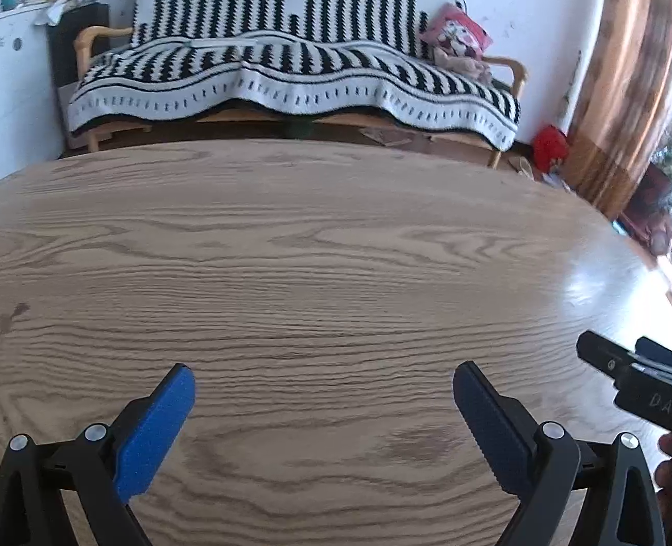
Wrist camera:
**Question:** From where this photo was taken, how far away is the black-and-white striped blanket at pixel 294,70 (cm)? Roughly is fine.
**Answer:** 82 cm or so.

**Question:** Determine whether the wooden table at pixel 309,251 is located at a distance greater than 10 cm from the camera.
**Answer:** Yes.

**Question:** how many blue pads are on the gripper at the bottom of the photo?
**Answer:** two

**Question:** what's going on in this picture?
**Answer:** a gripper is held over a bare wood-grain tabletop, with a cloth-covered sofa and a curtain in the background and another dark device poking in from the right.

